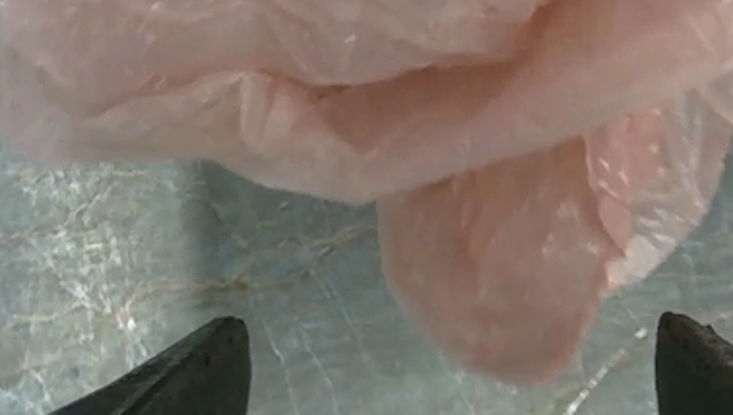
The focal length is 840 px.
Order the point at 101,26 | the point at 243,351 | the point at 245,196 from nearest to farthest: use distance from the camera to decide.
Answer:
the point at 101,26
the point at 243,351
the point at 245,196

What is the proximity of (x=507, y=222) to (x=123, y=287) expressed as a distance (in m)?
0.108

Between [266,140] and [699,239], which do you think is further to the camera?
[699,239]

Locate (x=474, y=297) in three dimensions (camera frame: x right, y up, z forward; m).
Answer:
(0.018, -0.015, 0.133)

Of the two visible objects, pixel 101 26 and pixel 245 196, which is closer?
pixel 101 26

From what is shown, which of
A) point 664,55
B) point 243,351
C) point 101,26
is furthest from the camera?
point 243,351

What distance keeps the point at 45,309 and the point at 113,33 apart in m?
0.100

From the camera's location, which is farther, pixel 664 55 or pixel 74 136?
pixel 74 136

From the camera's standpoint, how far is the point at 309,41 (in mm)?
115

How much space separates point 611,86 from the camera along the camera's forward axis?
0.342 ft

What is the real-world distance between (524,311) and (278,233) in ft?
0.288

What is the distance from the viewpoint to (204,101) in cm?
12.3

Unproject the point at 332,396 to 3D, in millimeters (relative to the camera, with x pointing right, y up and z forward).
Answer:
(-8, -48, 212)

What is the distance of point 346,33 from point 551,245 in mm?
44

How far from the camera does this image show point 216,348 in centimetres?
13.2

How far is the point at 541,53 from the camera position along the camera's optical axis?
4.32 inches

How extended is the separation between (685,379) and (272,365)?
0.113 m

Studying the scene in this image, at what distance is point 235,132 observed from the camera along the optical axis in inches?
4.93

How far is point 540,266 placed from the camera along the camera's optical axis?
127mm

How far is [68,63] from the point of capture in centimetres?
12.6

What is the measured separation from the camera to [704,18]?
9.8cm

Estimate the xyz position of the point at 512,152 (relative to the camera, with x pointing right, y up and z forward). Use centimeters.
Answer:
(2.0, 0.8, 11.4)
